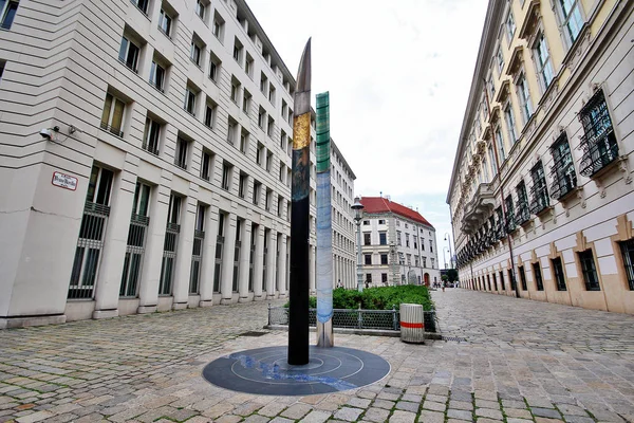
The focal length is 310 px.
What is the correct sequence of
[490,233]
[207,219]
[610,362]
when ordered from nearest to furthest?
[610,362], [207,219], [490,233]

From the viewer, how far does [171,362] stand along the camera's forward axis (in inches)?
215

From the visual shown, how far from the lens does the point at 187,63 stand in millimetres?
17047

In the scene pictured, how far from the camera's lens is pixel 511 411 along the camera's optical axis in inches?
130

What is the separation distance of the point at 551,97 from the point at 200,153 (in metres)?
17.3

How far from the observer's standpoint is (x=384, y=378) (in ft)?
14.8

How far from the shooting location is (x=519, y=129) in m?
18.2

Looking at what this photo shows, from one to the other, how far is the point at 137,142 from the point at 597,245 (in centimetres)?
1830

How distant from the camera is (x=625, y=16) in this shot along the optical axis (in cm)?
881

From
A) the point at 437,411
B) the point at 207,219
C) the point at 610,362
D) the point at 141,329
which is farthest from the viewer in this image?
the point at 207,219

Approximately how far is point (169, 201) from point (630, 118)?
1760 cm

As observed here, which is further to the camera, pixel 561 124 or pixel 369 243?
pixel 369 243

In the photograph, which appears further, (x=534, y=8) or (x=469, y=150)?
(x=469, y=150)

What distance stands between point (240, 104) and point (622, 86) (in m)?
19.7

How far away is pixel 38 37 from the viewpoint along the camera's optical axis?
11.6 meters

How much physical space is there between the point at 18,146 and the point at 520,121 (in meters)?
23.1

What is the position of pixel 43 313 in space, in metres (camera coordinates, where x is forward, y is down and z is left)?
(9.73, 3.16, 8.45)

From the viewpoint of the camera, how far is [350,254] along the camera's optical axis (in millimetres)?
51188

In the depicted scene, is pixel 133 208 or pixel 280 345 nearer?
pixel 280 345

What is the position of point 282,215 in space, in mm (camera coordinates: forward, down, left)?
(27797, 327, 3034)

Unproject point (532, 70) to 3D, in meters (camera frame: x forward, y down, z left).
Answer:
(15.70, -7.04, -10.73)

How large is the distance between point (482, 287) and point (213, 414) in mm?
36020

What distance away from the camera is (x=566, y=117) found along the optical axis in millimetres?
12609
